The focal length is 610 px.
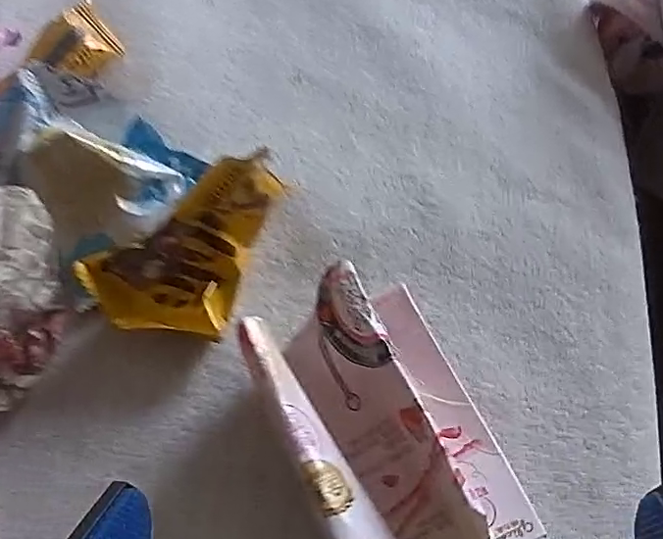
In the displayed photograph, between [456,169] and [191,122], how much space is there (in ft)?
0.37

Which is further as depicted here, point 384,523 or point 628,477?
point 628,477

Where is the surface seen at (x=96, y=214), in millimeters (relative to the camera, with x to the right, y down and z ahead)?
(-82, -20, 198)

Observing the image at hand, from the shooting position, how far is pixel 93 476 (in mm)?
171

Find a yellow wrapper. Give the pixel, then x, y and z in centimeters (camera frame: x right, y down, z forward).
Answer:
(185, 254), at (-4.5, -0.5, 18.4)

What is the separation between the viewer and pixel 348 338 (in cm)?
16.2

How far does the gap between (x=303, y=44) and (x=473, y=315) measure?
0.513 ft

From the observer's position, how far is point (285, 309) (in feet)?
0.66

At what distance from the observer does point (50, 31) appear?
0.22 meters

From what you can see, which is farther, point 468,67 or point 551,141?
point 468,67

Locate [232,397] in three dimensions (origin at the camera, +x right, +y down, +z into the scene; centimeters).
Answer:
(-3.1, 4.0, 18.5)

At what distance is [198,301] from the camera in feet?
0.62

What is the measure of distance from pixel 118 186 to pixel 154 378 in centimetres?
6.7

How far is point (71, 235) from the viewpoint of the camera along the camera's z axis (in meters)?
0.20

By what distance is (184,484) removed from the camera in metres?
0.17

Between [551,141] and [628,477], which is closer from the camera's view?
[628,477]

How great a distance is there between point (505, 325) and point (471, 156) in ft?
0.25

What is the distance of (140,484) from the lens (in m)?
0.17
